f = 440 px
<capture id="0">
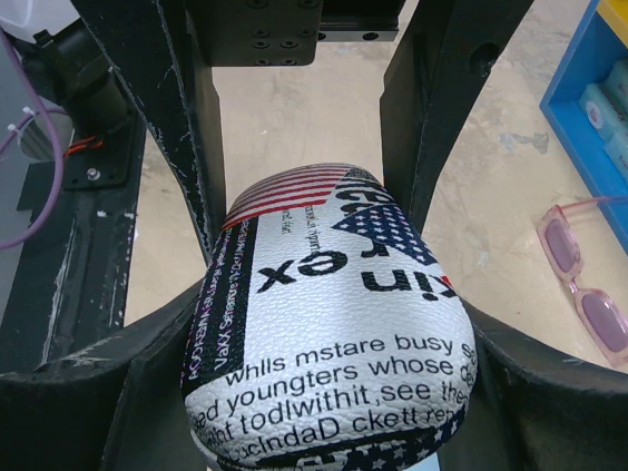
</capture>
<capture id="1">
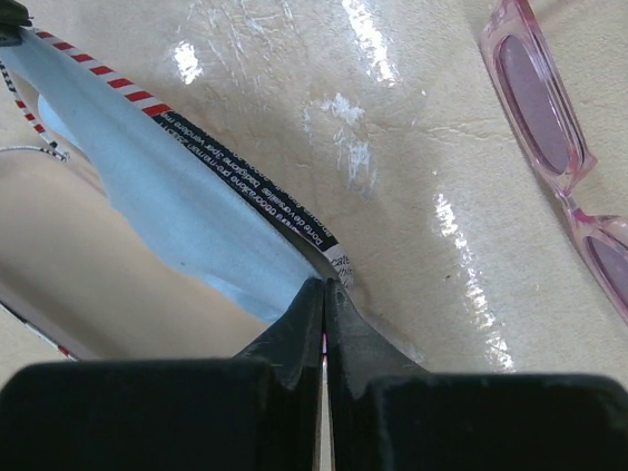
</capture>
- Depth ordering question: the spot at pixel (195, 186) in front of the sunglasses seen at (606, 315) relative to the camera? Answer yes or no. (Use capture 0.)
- yes
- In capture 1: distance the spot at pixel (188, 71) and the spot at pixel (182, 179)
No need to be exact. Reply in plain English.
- Straight-line distance, the spot at pixel (188, 71) to the spot at pixel (182, 179): 7 cm.
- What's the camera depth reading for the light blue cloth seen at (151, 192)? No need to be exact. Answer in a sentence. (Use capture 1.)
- The distance between the lens and the light blue cloth seen at (151, 192) is 16 cm.
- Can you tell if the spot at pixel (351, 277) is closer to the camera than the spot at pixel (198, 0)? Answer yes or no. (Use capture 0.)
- yes
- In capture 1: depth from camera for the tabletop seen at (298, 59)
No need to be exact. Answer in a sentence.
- The depth at the tabletop seen at (298, 59) is 18 cm.
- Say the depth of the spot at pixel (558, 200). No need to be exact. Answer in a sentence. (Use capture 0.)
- The depth of the spot at pixel (558, 200) is 45 cm.
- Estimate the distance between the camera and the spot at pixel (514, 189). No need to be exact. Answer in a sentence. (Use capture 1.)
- In camera coordinates, the spot at pixel (514, 189) has a depth of 17 cm.
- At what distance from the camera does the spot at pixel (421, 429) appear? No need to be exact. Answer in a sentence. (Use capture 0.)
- The spot at pixel (421, 429) appears at a camera distance of 7 cm.
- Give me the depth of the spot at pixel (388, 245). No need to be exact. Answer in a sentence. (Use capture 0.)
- The spot at pixel (388, 245) has a depth from the camera of 10 cm.
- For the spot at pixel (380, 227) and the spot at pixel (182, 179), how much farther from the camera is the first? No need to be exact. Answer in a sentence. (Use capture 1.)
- How much farther the spot at pixel (380, 227) is than the spot at pixel (182, 179) from the camera: 3 cm.
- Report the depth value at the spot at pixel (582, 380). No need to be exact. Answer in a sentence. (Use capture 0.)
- The depth at the spot at pixel (582, 380) is 6 cm.
